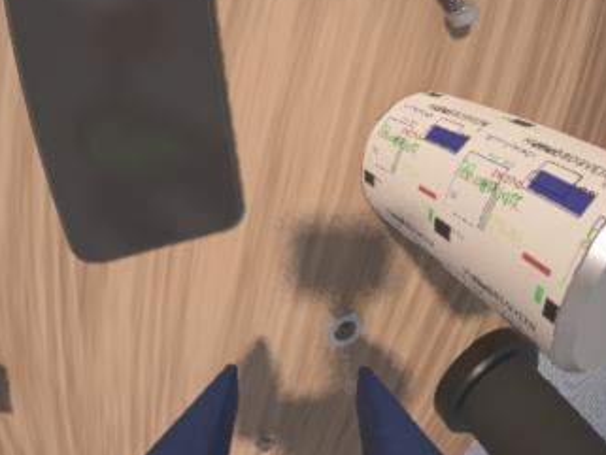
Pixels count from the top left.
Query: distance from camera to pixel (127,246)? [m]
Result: around 0.167 meters
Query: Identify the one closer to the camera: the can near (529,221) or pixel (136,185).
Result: the can near (529,221)
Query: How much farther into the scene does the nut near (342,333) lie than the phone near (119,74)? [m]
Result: around 0.090 meters
